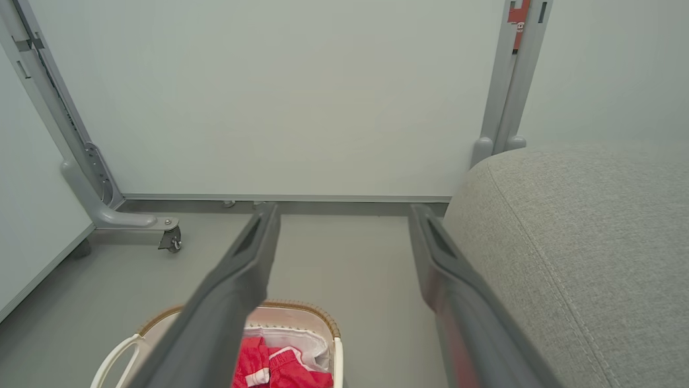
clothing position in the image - (269, 387)
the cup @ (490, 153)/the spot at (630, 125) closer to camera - Not in frame
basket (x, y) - (338, 372)
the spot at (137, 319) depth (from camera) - 25.2 in
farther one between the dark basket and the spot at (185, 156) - No dark basket in view
